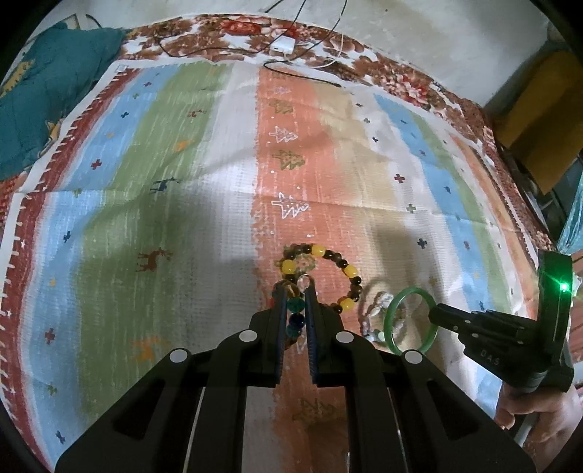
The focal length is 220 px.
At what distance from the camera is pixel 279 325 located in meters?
0.087

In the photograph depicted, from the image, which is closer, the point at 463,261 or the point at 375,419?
the point at 375,419

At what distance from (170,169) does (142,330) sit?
6.96 inches

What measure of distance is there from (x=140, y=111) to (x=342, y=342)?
0.411 meters

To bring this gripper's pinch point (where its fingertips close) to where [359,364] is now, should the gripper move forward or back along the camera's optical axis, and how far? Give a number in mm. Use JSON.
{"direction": "back", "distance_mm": 68}

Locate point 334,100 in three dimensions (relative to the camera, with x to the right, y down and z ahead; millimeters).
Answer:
(84, -301, 408)

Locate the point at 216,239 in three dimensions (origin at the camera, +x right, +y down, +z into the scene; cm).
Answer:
(-7.6, -0.1, 20.8)

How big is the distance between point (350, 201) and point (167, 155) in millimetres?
244

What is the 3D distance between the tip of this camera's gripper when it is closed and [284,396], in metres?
0.103

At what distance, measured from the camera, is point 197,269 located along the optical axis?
19.0 centimetres

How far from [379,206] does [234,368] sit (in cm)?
28.3

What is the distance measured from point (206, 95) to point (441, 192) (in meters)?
0.468

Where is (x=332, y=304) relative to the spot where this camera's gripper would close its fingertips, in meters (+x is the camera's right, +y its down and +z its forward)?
(0.037, 0.029, 0.082)

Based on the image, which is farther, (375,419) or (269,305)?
(269,305)

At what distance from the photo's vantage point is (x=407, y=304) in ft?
0.775

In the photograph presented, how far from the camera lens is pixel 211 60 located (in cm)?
38.1

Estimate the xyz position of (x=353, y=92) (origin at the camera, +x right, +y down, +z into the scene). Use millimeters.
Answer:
(146, -372, 461)

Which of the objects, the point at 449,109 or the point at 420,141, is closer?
the point at 420,141

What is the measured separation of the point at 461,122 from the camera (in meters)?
0.681

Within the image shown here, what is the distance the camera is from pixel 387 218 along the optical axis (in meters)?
0.288

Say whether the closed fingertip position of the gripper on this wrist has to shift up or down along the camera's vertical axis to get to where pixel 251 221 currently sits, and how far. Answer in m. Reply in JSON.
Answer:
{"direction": "up", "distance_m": 0.054}

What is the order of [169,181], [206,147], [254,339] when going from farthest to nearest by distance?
[206,147], [169,181], [254,339]

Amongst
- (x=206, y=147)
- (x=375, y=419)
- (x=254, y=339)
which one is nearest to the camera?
(x=375, y=419)

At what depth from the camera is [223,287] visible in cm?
19.0

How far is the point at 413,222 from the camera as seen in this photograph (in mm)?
300

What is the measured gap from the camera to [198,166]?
0.235 metres

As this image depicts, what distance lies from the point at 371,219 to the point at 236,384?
0.858 feet
